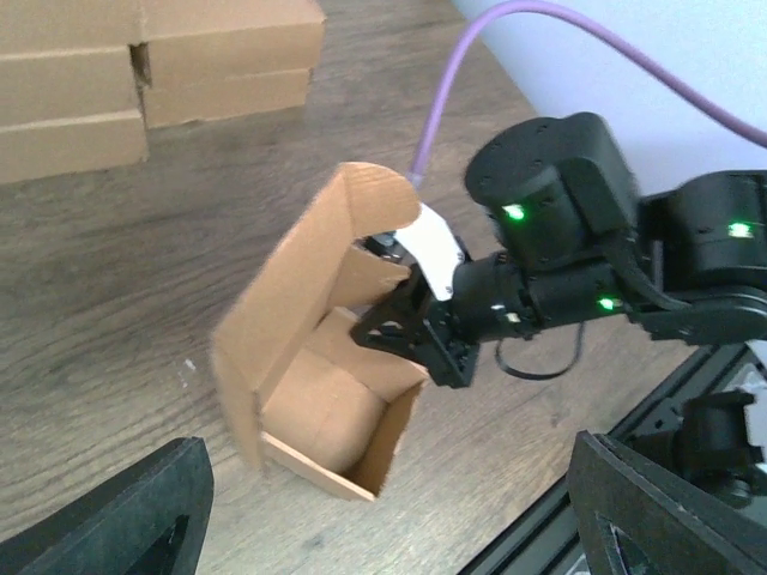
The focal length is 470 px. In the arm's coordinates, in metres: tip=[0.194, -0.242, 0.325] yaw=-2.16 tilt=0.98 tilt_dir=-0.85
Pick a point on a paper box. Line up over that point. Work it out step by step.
Paper box: pixel (200, 41)
Spot straight below the gripper: (241, 524)
Offset right in the image ≈ -0.100 m
Offset up in the image ≈ 0.380 m
Image right, in the arm's axes = (cos(yaw), sin(yaw)) = (cos(-2.16), sin(-2.16)) = (-0.556, -0.831)
Image up, in the arm's axes = (-sin(yaw), cos(yaw)) = (0.831, -0.556)
Move = offset right · image right + offset up · image up = -0.100 · (-0.556, -0.831) + 0.380 · (0.831, -0.556) = (0.371, -0.128) m
Goal = tip + move = (0.194, -0.242) + (0.371, -0.128) = (0.565, -0.370) m
Distance to move = √(0.371² + (-0.128)²) = 0.392 m
Lined up before moving (within 0.02 m)? 0.392 ≥ 0.02, so no
